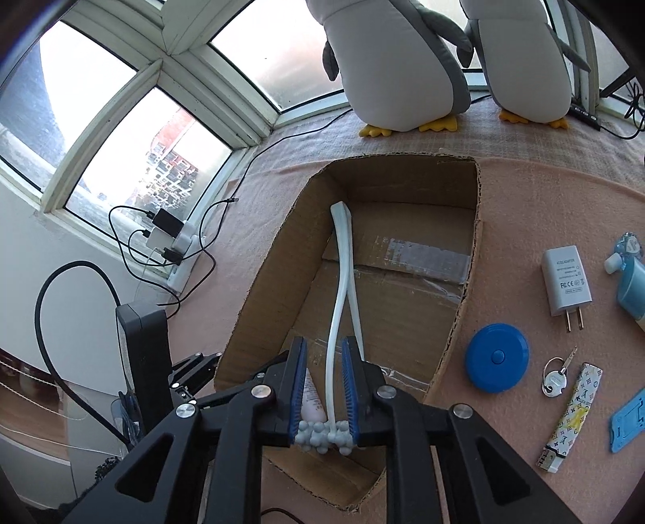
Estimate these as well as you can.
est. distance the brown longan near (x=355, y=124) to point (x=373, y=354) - Can't see any brown longan
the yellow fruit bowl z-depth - Not in the image
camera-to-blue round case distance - 13.4cm
